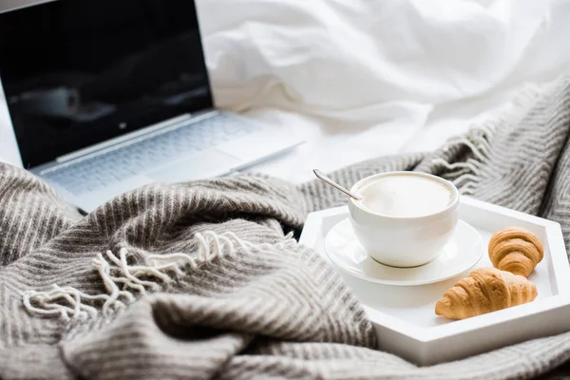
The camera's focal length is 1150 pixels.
Q1. What size is the baked croissant seen at [484, 294] along its longest edge in inches? No need to be exact.
A1. 4 inches

Q2. Measure the straight-line distance from the laptop keyboard seen at [148, 153] to the metal spoon seen at [336, 185]. (in inches) No need to be exact.
A2. 19 inches

Q3. How far does the baked croissant seen at [484, 294] sit from the white saucer seen at [403, 276] in inches? No need to be exact.
A3. 4 inches

Q4. What's the biggest dimension of the laptop keyboard in inches? No need to be exact.
A4. 12 inches

Q5. For this image, determine the depth of the baked croissant seen at [484, 294]. (in inches) No need to be exact.
A5. 41 inches

